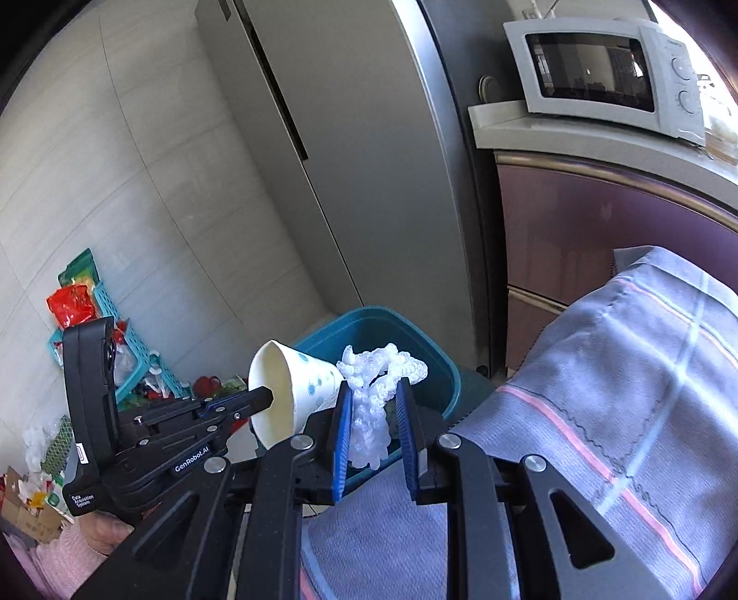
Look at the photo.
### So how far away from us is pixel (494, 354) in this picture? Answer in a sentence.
Pixel (494, 354) lies at roughly 80.6 centimeters from the camera.

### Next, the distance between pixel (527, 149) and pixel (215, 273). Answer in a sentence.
From pixel (527, 149) to pixel (215, 273) it is 120.0 centimeters.

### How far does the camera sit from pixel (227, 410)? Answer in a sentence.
Looking through the camera, pixel (227, 410) is about 17.5 centimeters away.

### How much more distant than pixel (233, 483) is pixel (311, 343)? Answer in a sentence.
The distance from the camera to pixel (311, 343) minus the distance to pixel (233, 483) comes out to 28.4 centimeters.

